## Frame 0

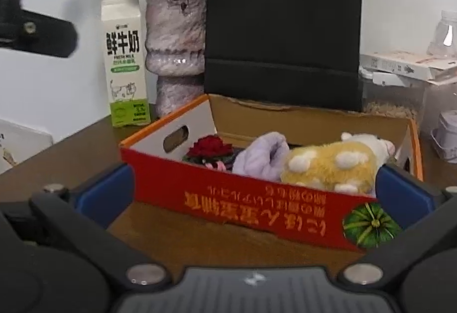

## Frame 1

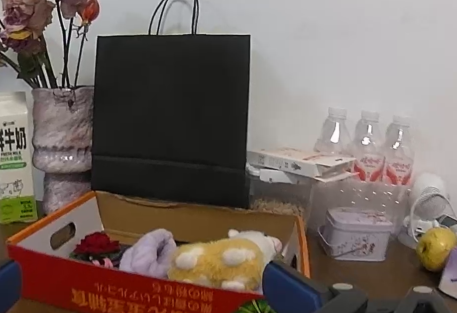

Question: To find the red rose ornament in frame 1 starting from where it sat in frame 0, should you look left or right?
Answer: left

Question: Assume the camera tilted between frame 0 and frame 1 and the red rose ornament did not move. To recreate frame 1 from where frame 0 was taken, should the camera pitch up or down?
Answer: up

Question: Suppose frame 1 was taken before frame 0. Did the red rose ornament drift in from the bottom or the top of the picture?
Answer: the bottom

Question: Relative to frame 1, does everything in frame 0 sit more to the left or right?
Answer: right

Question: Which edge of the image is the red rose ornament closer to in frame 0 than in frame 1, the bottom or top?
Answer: top

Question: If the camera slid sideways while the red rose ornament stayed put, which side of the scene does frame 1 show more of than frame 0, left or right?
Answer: right

